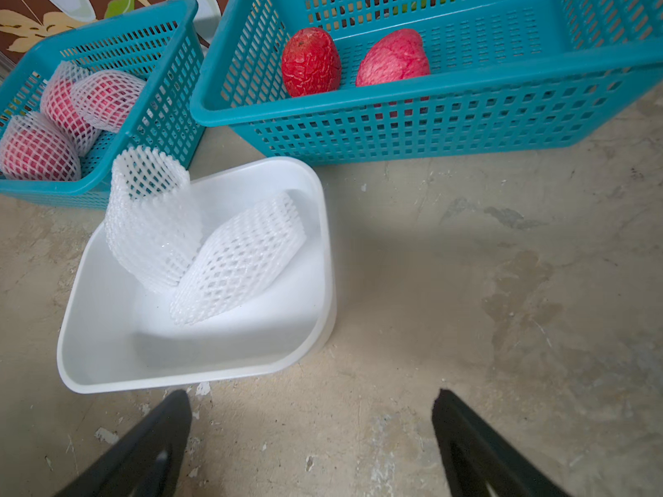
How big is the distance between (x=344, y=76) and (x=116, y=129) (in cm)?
34.1

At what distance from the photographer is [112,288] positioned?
0.879 ft

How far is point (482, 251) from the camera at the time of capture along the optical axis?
23.6 centimetres

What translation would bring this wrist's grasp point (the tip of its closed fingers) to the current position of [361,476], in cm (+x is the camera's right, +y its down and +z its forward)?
(2.7, 9.8, 10.2)

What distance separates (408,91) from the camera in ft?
0.591

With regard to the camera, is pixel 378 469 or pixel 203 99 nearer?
pixel 378 469

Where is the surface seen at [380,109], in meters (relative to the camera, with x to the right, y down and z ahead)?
(0.035, -0.096, 0.209)

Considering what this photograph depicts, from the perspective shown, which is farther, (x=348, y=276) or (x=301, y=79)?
(x=301, y=79)

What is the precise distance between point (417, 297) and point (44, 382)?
408 mm

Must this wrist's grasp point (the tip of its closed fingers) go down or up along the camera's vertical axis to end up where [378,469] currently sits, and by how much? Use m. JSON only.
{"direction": "down", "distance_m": 0.092}

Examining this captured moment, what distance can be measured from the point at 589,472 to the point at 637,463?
0.98 inches

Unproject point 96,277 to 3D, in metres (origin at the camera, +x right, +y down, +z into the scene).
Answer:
(-0.230, 0.027, 0.255)

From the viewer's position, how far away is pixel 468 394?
202 millimetres

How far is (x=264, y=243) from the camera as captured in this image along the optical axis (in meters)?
0.221

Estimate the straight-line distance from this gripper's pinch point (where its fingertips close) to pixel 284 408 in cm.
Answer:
15.0

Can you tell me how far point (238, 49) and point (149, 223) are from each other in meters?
0.191

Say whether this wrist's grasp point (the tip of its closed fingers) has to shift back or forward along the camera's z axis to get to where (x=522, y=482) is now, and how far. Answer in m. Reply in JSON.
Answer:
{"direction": "back", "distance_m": 0.032}

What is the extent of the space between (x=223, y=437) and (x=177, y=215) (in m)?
0.175

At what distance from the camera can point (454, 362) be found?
0.691 ft

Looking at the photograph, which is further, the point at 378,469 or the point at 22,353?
the point at 22,353

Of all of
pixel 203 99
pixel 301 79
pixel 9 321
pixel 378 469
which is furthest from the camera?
pixel 9 321

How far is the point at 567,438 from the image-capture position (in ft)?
0.600

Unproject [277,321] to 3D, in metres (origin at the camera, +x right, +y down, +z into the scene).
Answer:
(-0.050, 0.062, 0.250)

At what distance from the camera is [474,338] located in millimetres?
214

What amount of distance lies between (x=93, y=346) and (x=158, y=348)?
0.054m

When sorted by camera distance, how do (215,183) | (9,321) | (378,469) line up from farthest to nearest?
(9,321)
(215,183)
(378,469)

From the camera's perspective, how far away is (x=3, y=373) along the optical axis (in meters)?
0.308
